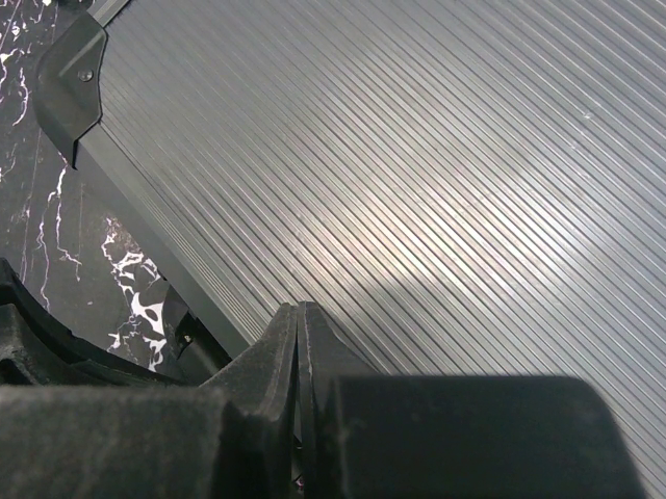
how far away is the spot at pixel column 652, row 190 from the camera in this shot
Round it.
approx. 14 cm

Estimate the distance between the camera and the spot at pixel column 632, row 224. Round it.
approx. 14 cm

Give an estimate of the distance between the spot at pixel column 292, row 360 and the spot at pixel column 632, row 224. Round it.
approx. 12 cm

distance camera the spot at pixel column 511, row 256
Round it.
approx. 15 cm

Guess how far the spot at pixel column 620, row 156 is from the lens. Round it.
approx. 15 cm

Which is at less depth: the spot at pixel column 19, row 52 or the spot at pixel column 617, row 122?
the spot at pixel column 617, row 122

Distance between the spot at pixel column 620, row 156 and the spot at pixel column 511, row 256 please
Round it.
approx. 5 cm

